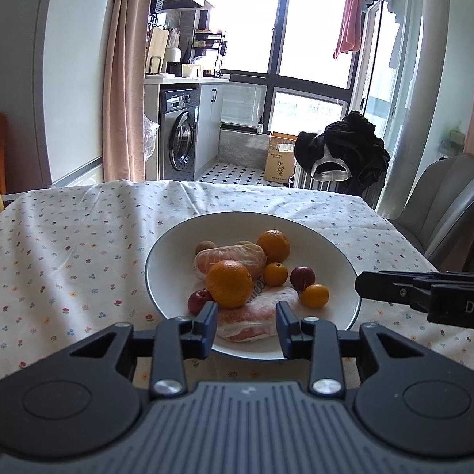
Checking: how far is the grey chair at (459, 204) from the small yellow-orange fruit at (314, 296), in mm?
Roughly 881 millimeters.

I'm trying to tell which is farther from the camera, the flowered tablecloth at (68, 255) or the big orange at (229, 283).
The flowered tablecloth.

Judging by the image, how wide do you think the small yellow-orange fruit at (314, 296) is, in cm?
Roughly 2.8 centimeters.

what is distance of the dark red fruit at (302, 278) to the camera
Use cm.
Roughly 25.9 centimeters.

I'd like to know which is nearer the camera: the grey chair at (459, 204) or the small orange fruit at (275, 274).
The small orange fruit.

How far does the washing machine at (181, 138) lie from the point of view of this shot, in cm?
Roughly 175.2 centimeters.

